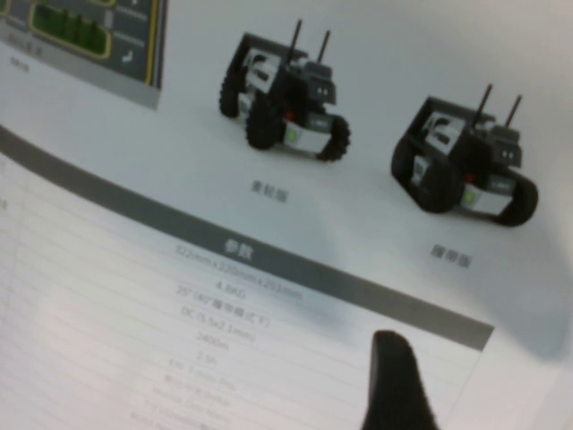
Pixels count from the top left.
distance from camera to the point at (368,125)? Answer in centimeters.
12.8
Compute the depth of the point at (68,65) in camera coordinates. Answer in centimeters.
14.6
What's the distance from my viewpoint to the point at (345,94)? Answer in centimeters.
12.7
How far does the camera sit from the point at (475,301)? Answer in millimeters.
135
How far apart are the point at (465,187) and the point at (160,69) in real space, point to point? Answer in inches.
3.1
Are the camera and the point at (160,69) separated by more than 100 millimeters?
Yes
